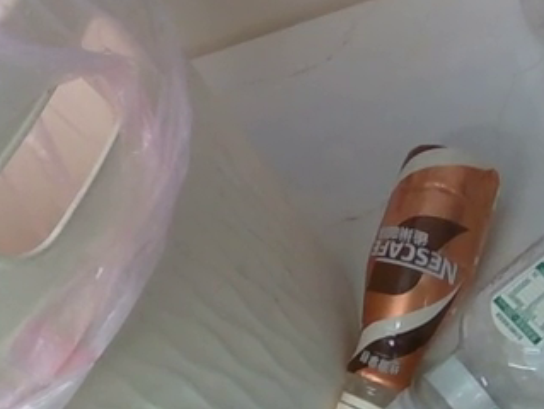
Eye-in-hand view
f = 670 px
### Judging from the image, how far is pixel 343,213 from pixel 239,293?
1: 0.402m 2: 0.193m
2

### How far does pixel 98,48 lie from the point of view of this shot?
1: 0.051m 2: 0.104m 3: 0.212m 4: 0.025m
3

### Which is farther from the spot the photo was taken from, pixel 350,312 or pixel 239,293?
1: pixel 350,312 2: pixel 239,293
1

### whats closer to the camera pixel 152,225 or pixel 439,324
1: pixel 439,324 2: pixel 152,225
2

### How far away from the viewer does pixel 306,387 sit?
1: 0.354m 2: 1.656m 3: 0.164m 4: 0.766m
1

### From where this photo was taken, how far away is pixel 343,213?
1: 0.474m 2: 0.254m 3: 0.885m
1

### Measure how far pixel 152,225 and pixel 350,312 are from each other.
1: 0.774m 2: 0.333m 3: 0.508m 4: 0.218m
4

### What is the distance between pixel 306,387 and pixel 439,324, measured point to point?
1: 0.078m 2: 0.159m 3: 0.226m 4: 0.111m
1

